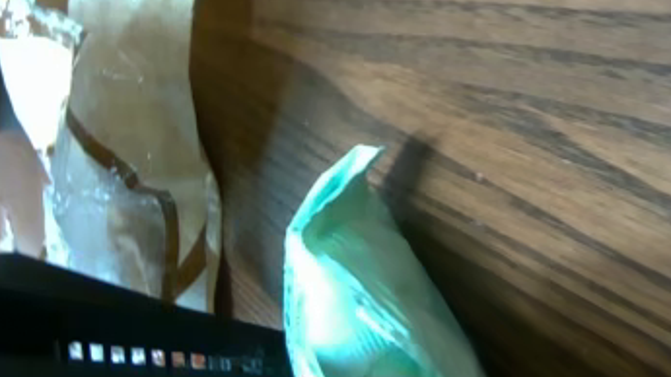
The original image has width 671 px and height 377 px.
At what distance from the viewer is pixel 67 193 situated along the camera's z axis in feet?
0.68

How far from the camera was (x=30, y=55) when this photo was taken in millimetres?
229

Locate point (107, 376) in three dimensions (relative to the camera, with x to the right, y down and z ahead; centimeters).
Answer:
(-4.5, 3.8, 13.4)

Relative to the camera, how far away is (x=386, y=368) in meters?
0.10

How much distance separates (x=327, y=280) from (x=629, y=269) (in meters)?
0.05

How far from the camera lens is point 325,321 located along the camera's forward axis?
11.0 centimetres

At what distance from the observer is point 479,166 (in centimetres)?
10.8

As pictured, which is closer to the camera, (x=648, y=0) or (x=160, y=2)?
(x=648, y=0)

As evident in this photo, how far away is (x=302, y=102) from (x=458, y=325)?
0.221 feet

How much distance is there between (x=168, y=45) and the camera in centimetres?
16.1

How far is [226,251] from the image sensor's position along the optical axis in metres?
0.22

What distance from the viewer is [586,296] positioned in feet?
0.31

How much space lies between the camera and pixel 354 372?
10.5 centimetres

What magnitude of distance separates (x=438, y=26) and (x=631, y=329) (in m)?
0.06

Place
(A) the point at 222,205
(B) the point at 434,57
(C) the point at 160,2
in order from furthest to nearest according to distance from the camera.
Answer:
(A) the point at 222,205, (C) the point at 160,2, (B) the point at 434,57

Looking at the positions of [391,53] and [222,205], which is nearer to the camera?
[391,53]

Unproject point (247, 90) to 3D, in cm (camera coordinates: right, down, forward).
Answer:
(-2.3, -2.7, 17.8)

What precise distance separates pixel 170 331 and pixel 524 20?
11.7cm

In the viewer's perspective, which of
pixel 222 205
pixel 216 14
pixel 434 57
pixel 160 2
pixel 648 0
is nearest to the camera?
pixel 648 0

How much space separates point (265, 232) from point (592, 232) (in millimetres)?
115

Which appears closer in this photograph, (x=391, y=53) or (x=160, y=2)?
(x=391, y=53)

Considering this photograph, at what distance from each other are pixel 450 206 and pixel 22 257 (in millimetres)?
106

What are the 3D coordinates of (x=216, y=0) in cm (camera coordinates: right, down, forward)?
(-3.2, -5.2, 18.2)
